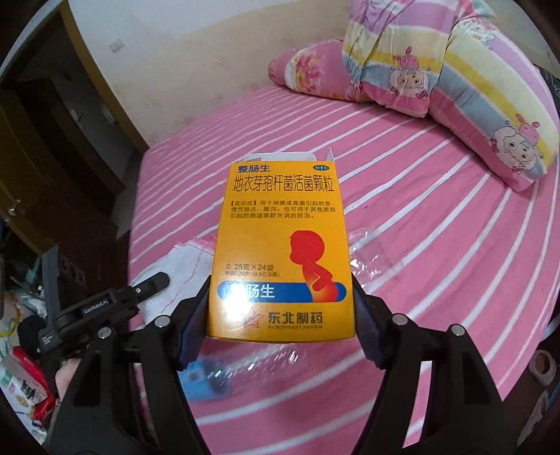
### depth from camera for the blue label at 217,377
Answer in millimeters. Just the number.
224

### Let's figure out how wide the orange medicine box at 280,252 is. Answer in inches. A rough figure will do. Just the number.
3

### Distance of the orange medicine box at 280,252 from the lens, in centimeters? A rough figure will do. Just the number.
10

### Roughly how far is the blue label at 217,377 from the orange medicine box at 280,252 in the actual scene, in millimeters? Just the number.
239

